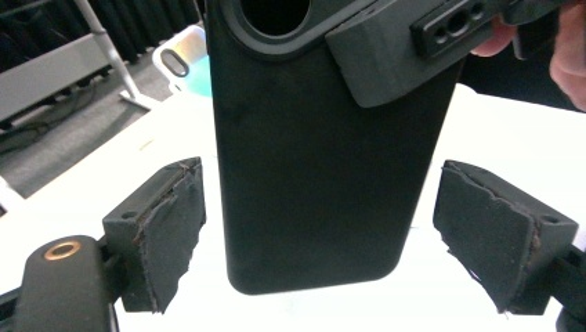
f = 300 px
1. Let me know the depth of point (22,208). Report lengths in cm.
About 37.1 cm.
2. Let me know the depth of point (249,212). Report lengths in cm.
About 10.8 cm.
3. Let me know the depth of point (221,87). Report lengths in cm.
About 8.7 cm.
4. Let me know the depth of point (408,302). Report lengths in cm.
About 22.5 cm.
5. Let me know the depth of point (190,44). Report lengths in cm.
About 31.7 cm.
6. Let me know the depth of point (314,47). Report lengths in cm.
About 8.3 cm.
